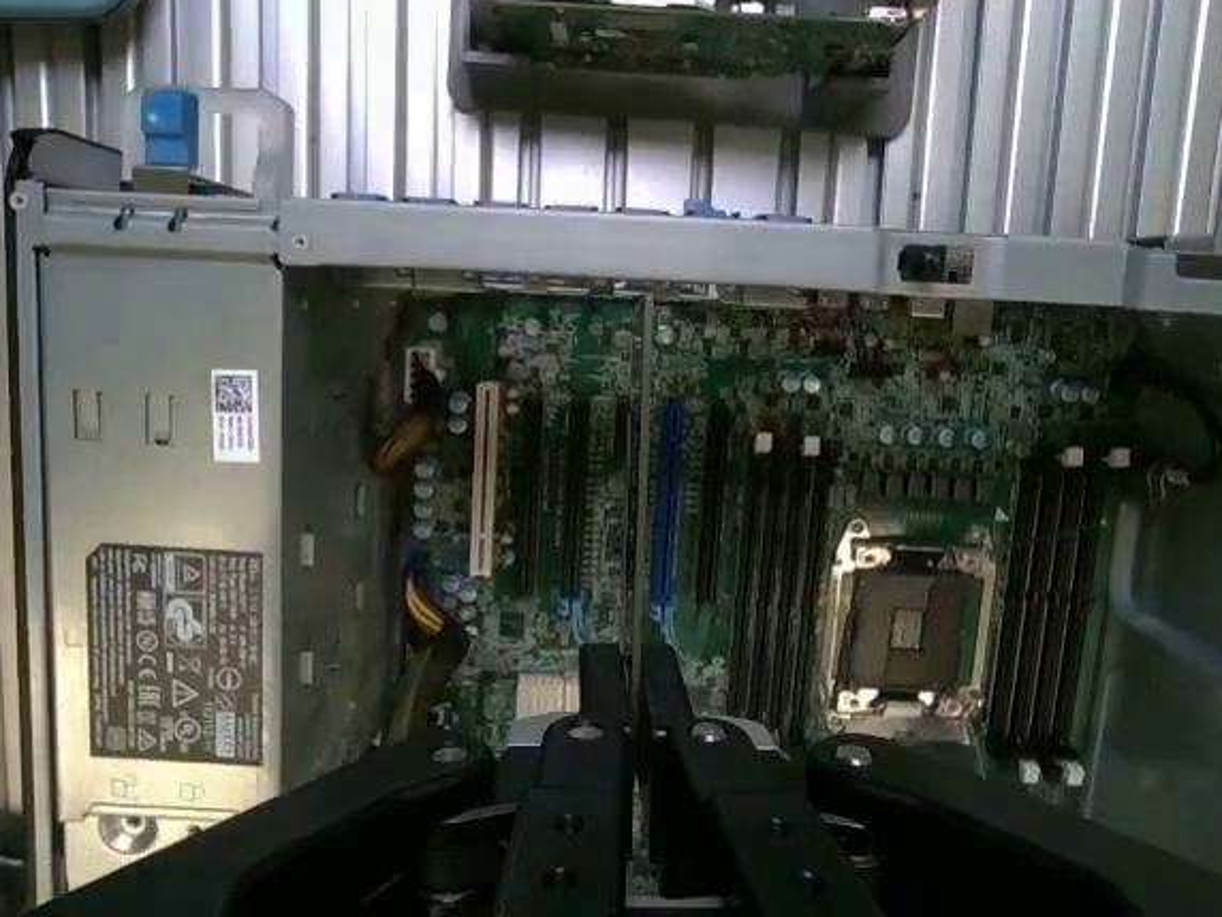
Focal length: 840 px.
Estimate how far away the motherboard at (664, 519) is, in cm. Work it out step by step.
True span ~ 31.7 cm
Edges: (406, 508), (1104, 538)
Span in the image = sqrt((1104 - 406)**2 + (538 - 508)**2) = 699 px
Depth = focal length * true span / span in the image = 840 * 31.7 / 699 = 38.1 cm
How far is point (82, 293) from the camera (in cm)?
22.5
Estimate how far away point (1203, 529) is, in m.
0.34
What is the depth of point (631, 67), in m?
0.35
